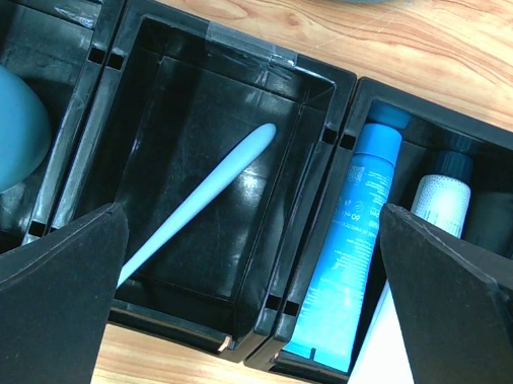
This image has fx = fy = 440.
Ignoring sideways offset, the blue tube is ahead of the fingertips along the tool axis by 0.8cm.
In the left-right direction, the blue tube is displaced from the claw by 4.8cm right.
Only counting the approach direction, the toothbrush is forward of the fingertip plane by 10.5cm.
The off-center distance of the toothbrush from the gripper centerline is 0.5cm right.
